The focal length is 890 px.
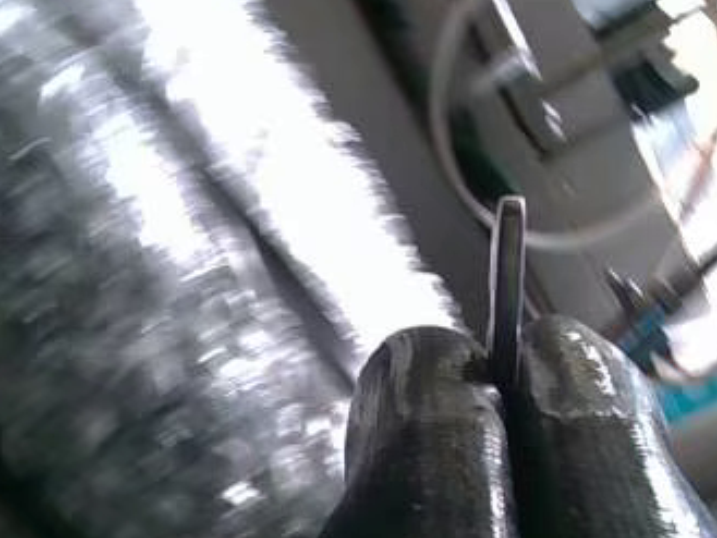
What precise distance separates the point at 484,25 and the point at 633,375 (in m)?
0.551

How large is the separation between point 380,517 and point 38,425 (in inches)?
2.91

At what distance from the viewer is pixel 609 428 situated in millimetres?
69

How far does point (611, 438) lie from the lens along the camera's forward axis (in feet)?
0.221

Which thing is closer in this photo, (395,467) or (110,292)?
(395,467)

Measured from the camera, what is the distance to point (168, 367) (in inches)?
4.69

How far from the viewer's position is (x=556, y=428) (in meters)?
0.070

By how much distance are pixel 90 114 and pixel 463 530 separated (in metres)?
0.080

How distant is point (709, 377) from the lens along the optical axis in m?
0.595

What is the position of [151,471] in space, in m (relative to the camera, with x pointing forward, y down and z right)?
(0.121, 0.027, -0.028)

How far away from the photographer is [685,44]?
638 mm

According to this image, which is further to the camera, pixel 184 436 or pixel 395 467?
pixel 184 436

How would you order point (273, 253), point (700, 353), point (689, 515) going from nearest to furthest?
point (689, 515)
point (273, 253)
point (700, 353)

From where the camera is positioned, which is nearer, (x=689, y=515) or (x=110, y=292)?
(x=689, y=515)

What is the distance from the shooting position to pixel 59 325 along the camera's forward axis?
115mm

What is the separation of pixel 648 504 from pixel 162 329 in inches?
2.93

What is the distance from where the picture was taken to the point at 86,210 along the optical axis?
114mm

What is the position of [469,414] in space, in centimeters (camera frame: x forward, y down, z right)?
(7.2, 1.2, 0.9)

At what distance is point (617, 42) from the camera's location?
2.052 ft

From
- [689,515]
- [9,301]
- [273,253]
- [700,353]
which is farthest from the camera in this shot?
[700,353]

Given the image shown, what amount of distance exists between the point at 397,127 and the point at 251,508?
1.739 ft

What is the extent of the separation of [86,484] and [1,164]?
4.4 cm

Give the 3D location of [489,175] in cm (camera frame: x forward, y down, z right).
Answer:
(64.2, -6.8, 9.6)
